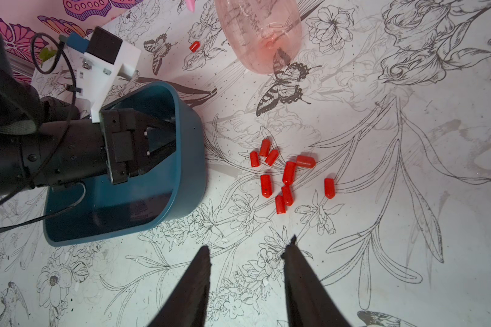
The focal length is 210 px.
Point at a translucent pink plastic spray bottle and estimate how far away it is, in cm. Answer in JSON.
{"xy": [257, 11], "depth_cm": 19.4}
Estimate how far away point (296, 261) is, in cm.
8.1
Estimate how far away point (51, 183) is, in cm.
19.0
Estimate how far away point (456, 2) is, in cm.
20.0
